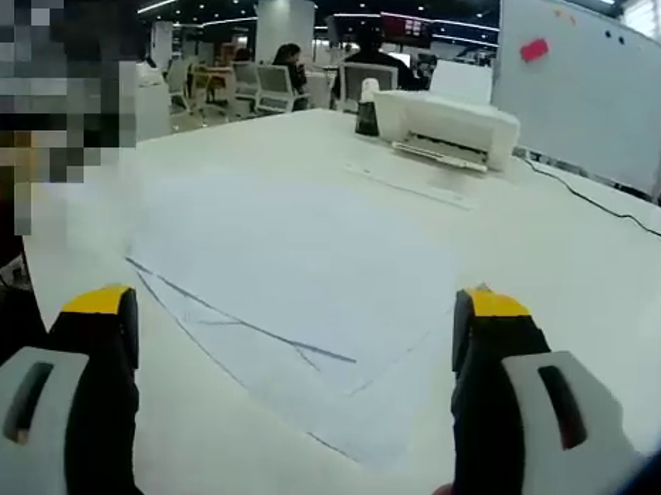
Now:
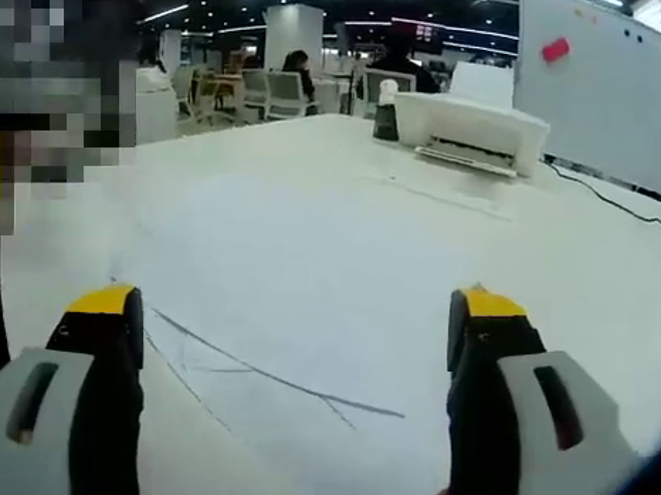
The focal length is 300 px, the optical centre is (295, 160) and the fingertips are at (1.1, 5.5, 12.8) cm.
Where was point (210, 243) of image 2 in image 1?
[206, 228]
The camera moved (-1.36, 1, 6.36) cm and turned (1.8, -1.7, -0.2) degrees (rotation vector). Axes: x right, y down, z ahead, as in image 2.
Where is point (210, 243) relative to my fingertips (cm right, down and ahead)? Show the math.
Same point in image 1: (206, 228)
Lens distortion: small
With the camera's turn undone = (206, 228) rotated by (-1.8, 1.7, 0.2) degrees = (215, 237)
Parallax in y = 237 − 243 = -6 px, too small to triangulate
Depth ≈ 30.9 cm
Right of the camera ≈ -9.3 cm
Down from the camera ≈ 9.1 cm
From the fingertips = (right, down, depth) − fingertips = (-9.3, 9.1, 30.9) − (1.1, 5.5, 12.8) = (-10.4, 3.6, 18.1) cm
If I closed now, would that point be between the fingertips? no
